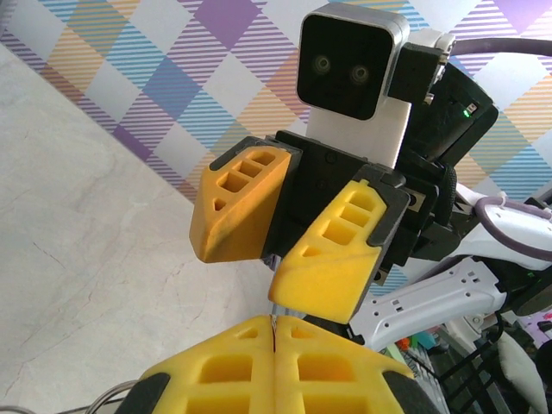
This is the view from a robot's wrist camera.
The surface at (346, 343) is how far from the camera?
74 mm.
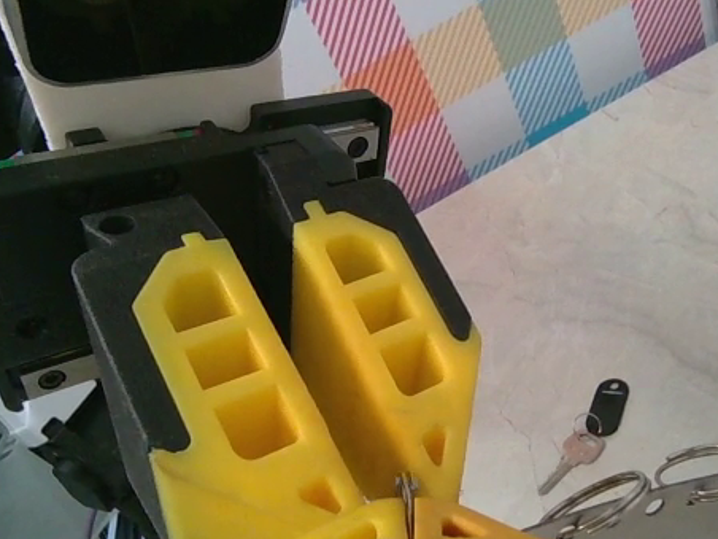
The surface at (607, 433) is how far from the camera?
393 mm.
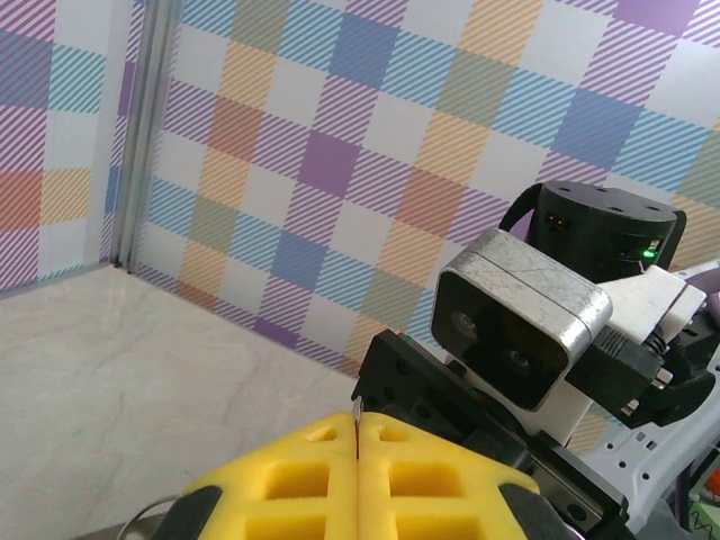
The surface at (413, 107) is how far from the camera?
664 mm.
